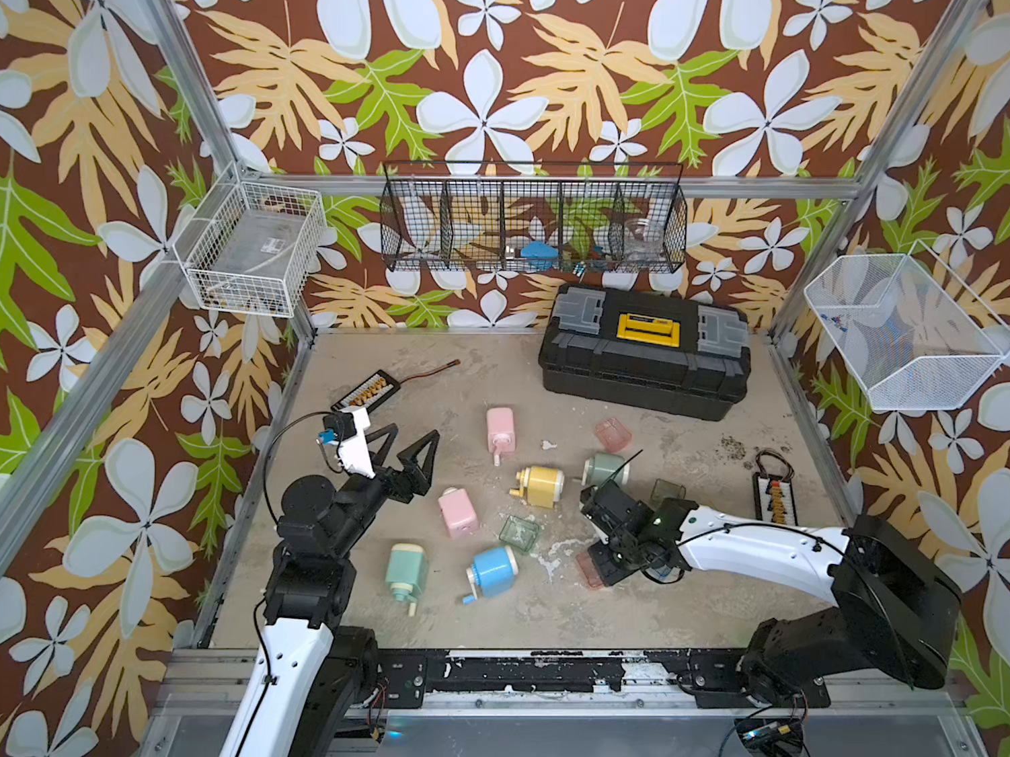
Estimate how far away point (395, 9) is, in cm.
74.3
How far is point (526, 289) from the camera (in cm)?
117.5
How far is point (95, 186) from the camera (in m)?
0.636
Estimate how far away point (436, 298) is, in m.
1.203
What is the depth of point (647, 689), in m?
0.757
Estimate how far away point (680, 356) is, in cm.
94.3
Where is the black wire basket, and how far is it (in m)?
(568, 218), 0.992 m
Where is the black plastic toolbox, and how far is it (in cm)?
(670, 353), 95.4 cm
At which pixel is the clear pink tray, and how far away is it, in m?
(614, 437), 1.035 m
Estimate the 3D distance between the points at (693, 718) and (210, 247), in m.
1.073
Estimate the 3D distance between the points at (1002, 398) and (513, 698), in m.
0.821
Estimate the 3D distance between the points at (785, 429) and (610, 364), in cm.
42.1
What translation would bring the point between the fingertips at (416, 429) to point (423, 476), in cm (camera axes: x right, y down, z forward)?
2.2, 5.7, -6.6
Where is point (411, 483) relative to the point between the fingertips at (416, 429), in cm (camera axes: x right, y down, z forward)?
0.7, 6.6, -6.5
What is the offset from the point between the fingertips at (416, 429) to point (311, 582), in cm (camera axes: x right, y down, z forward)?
-8.4, 15.5, -16.7
